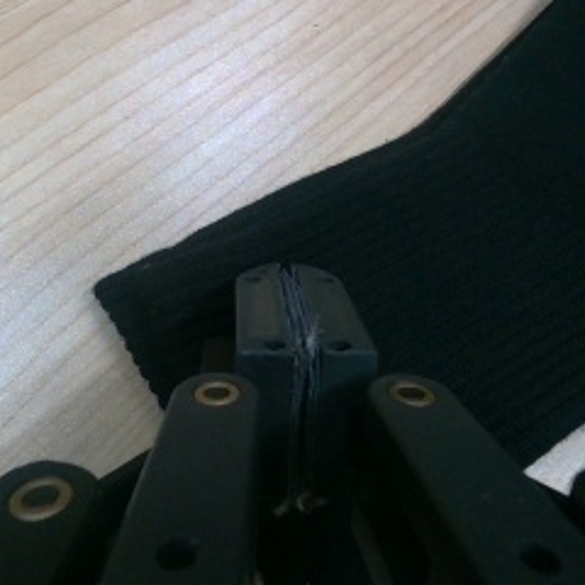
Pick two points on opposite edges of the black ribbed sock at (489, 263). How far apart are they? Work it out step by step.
True size ≈ 7.4 cm
Endpoints: (412, 133), (582, 420)
Size in pixels = √((582 − 412)² + (420 − 133)²) = 334 px
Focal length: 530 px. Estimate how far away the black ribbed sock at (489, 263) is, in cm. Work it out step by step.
Depth = focal length × true size / size in pixels = 530 × 7.4 / 334 = 11.7 cm
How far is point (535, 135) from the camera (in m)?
0.135
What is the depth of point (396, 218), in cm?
11.4
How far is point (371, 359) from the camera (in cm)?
7.7
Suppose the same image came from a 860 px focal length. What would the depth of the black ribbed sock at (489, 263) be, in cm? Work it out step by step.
Depth = focal length × true size / size in pixels = 860 × 7.4 / 334 = 19.1 cm
